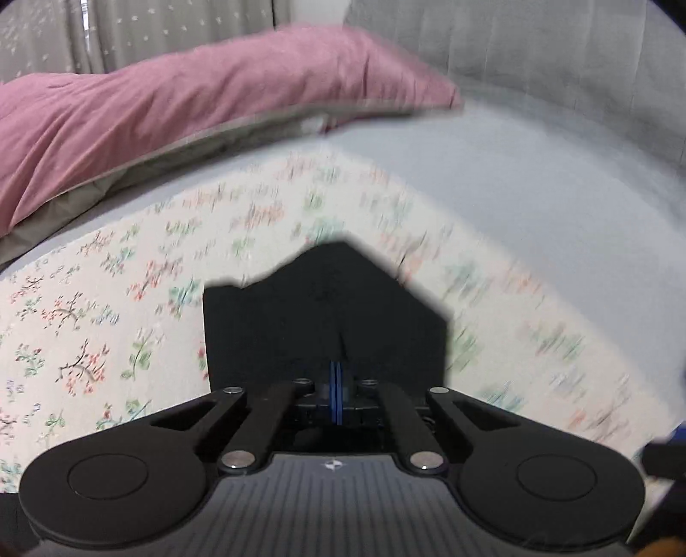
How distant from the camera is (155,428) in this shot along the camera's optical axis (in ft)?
0.212

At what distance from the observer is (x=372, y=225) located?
0.854 feet

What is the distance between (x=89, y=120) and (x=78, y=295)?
0.295 metres

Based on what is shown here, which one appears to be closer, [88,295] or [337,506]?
[337,506]

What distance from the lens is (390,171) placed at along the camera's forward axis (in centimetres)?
34.0

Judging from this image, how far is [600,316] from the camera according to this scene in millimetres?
179

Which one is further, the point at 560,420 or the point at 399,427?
the point at 560,420

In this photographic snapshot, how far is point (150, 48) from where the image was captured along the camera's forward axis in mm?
1243

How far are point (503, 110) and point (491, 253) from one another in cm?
61.6

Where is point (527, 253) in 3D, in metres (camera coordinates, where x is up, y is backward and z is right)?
(0.032, -0.231, 0.157)

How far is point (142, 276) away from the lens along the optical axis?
229 mm

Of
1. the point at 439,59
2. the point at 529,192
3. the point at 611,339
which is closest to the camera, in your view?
the point at 611,339

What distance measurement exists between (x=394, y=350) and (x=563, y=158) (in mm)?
501

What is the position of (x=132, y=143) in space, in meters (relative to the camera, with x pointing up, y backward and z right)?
(0.209, -0.348, -0.286)

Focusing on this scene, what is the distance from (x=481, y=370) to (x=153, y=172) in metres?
0.476

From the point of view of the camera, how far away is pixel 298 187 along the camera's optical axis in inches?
12.47

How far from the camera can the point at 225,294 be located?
0.197m

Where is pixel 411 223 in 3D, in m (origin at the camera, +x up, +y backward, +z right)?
(0.057, -0.261, 0.062)

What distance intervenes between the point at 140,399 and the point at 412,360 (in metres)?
0.152

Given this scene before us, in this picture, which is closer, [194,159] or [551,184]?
[551,184]

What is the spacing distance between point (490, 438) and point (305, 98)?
522mm

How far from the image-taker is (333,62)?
0.459 metres

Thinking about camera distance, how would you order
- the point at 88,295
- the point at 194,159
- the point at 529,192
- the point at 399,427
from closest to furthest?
the point at 399,427 < the point at 88,295 < the point at 529,192 < the point at 194,159
